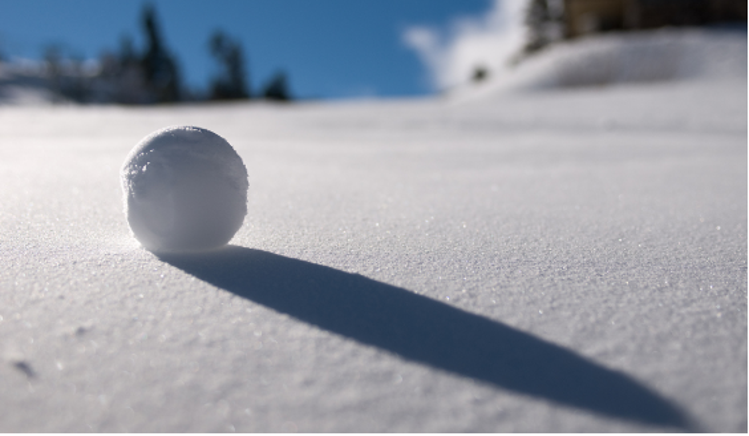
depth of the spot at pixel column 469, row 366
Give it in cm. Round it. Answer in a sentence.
The camera sees the spot at pixel column 469, row 366 at a depth of 35cm.
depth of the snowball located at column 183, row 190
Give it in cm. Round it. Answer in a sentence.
The camera sees the snowball located at column 183, row 190 at a depth of 41cm.
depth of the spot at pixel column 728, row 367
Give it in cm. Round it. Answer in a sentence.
The camera sees the spot at pixel column 728, row 367 at a depth of 35cm.
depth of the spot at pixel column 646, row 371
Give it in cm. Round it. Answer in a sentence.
The camera sees the spot at pixel column 646, row 371 at a depth of 35cm.
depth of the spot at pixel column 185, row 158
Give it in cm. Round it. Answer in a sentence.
The camera sees the spot at pixel column 185, row 158 at a depth of 41cm.
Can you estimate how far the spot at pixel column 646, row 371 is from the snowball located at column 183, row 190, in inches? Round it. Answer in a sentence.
The direct distance between the snowball located at column 183, row 190 and the spot at pixel column 646, row 371 works out to 12in.
